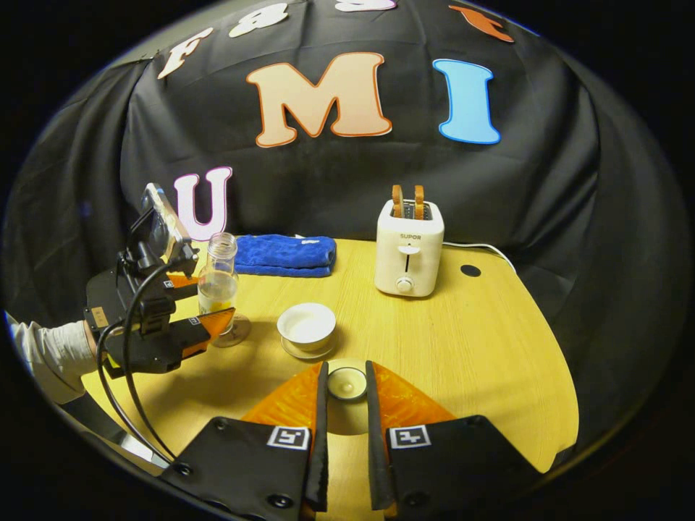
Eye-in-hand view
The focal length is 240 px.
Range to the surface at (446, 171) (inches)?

20.6 inches

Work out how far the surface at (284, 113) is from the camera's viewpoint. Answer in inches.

20.0 inches

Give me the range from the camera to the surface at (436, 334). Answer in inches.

14.0 inches

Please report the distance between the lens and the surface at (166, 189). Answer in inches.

28.6 inches

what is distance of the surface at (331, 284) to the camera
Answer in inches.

20.4 inches

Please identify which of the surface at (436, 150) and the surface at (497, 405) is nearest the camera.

the surface at (497, 405)

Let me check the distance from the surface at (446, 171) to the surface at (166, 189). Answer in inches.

41.4 inches

